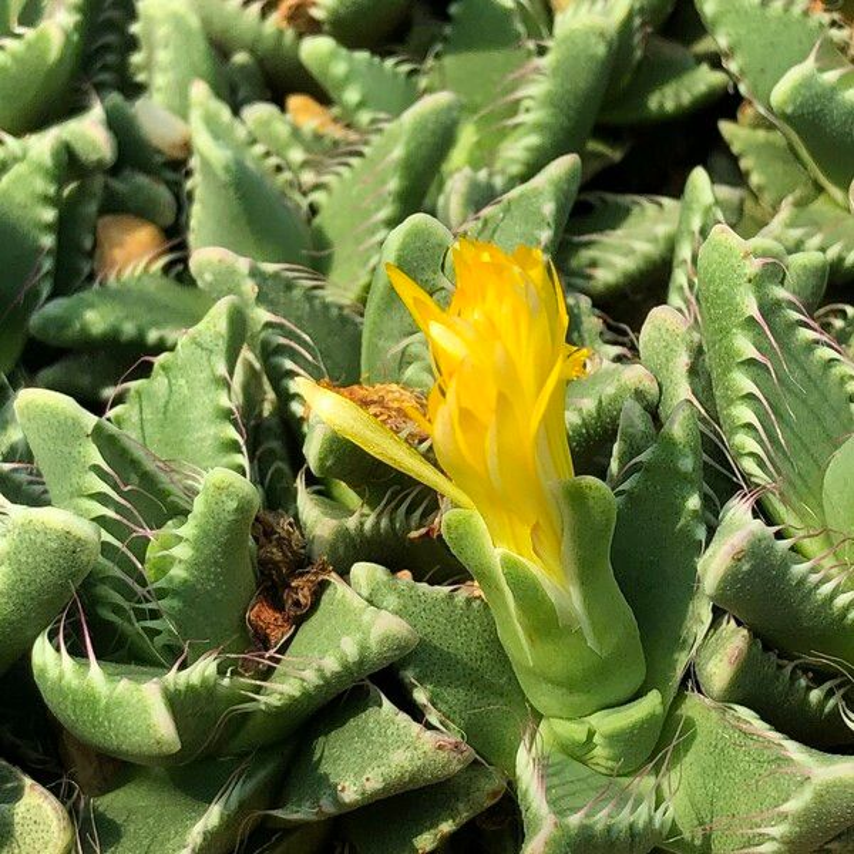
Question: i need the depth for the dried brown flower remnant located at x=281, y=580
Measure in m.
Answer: 0.208 meters or so.

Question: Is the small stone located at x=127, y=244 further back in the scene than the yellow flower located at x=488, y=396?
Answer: Yep

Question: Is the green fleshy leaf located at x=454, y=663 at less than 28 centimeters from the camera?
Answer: Yep

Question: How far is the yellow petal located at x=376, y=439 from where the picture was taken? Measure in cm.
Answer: About 18.9 centimeters.

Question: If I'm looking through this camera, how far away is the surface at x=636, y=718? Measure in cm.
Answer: Around 19.2 centimeters.

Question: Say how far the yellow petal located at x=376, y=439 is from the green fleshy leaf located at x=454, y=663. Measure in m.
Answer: My estimate is 0.026 meters.

